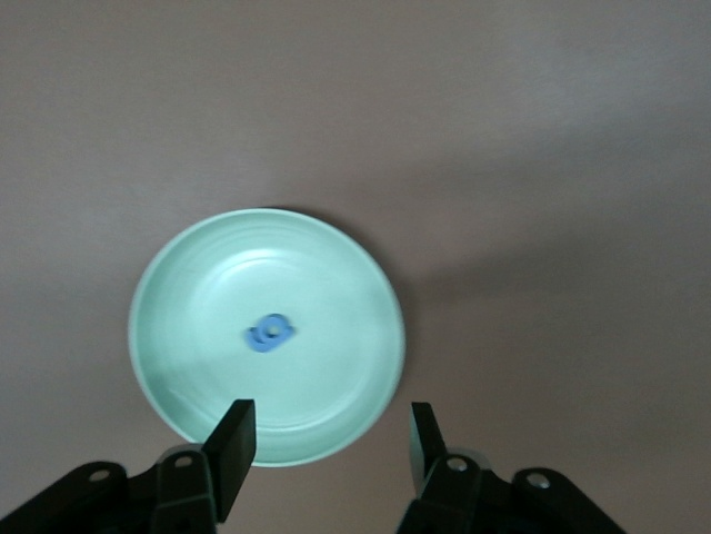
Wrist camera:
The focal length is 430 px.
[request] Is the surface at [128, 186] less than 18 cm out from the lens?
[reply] no
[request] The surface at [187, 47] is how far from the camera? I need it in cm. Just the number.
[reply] 30.3
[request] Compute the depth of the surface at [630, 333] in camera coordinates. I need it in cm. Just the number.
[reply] 34.8
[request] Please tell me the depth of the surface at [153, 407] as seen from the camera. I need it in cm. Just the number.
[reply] 32.2
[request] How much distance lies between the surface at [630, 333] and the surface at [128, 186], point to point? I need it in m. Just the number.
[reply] 0.411
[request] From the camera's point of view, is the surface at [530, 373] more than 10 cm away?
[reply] yes
